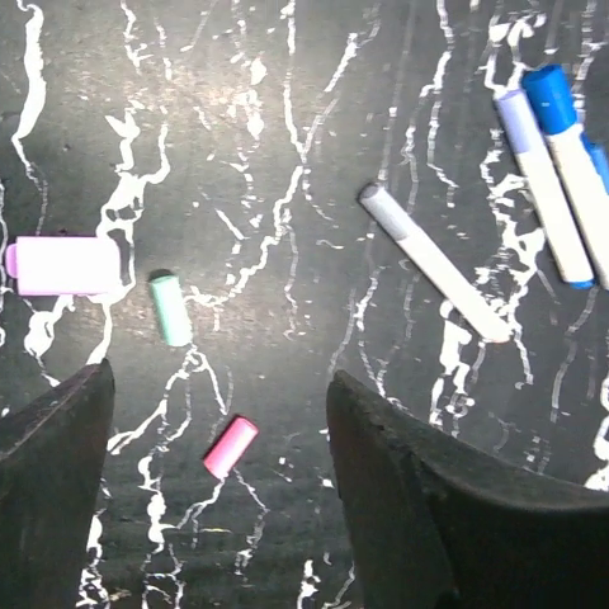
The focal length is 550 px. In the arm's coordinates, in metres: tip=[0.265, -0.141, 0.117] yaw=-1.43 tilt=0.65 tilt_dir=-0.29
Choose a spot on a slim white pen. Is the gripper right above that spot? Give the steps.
Slim white pen: at (415, 244)
Where the gripper would land: (153, 288)
Error right in the image ≈ 0.130 m
Error up in the image ≈ 0.014 m
Image right, in the arm's axes = (cos(yaw), sin(yaw)) = (cos(-1.43), sin(-1.43)) = (0.140, -0.990)
Image up, in the arm's axes = (-sin(yaw), cos(yaw)) = (0.990, 0.140)
Move = error right × image right + error up × image up = 0.130 × (0.140, -0.990) + 0.014 × (0.990, 0.140) = (0.032, -0.127) m
Target = tip + move = (0.265, -0.141) + (0.032, -0.127) = (0.297, -0.268) m
Distance to move = √(0.032² + (-0.127)²) = 0.131 m
Lined up (within 0.02 m)? 0.131 ≥ 0.02, so no
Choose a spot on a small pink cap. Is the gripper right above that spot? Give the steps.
Small pink cap: at (240, 432)
Where the gripper would land: (153, 288)
Error right in the image ≈ 0.041 m
Error up in the image ≈ -0.077 m
Image right, in the arm's axes = (cos(yaw), sin(yaw)) = (cos(-1.43), sin(-1.43)) = (0.140, -0.990)
Image up, in the arm's axes = (-sin(yaw), cos(yaw)) = (0.990, 0.140)
Move = error right × image right + error up × image up = 0.041 × (0.140, -0.990) + (-0.077) × (0.990, 0.140) = (-0.070, -0.051) m
Target = tip + move = (0.265, -0.141) + (-0.070, -0.051) = (0.195, -0.192) m
Distance to move = √((-0.070)² + (-0.051)²) = 0.087 m
Lined up (within 0.02 m)? 0.087 ≥ 0.02, so no
